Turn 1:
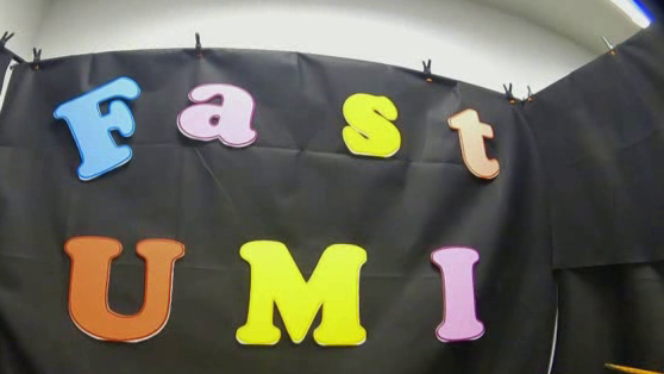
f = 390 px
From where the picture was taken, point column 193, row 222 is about 90.1cm away.
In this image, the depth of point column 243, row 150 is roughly 100.7cm.
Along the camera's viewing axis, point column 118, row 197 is 86.8cm out.
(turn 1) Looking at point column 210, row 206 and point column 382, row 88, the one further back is point column 382, row 88.
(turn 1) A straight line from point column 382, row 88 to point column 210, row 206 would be 69.2cm long.
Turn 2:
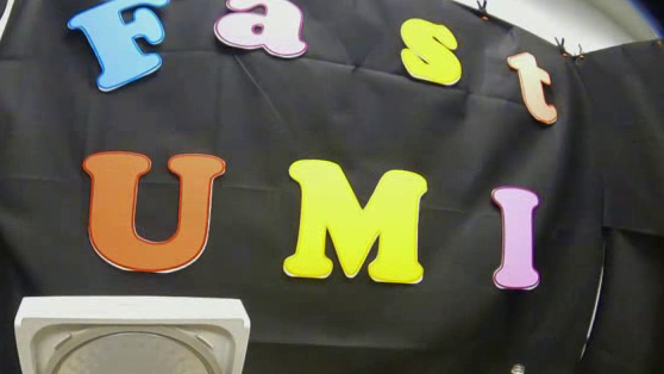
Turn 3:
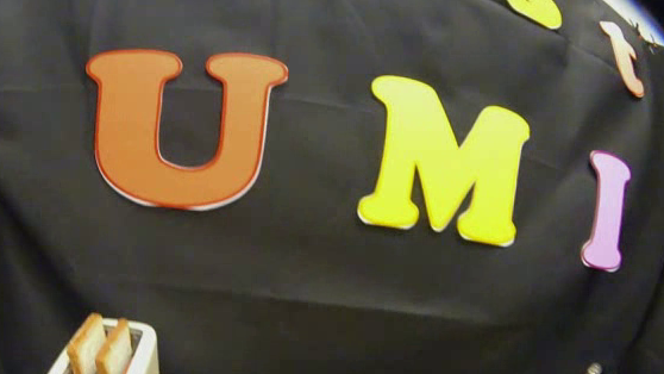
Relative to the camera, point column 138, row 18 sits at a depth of 51.9cm.
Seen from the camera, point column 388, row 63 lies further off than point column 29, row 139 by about 15.0cm.
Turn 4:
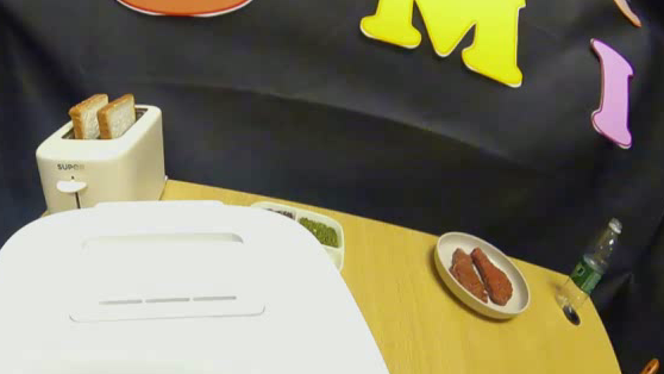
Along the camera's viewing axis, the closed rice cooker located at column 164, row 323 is 15.8cm out.
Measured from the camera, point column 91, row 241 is 19.6cm away.
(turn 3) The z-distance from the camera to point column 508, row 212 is 69.4cm.
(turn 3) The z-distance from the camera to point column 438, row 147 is 65.7cm.
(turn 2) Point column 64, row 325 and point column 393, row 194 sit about 76.2cm from each other.
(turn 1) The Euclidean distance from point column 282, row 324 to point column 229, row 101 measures 70.8cm.
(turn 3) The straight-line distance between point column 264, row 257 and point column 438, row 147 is 37.5cm.
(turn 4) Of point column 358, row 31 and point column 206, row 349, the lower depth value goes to point column 206, row 349.
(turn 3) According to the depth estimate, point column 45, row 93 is 47.9cm from the camera.
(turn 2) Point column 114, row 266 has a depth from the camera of 69.5cm.
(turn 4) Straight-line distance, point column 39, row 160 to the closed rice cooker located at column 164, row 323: 31.5cm.
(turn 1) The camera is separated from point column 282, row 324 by 86.7cm.
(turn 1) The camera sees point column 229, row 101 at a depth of 105.2cm.
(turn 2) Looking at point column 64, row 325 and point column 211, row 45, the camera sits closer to point column 64, row 325.
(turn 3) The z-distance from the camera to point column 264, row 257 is 60.4cm.
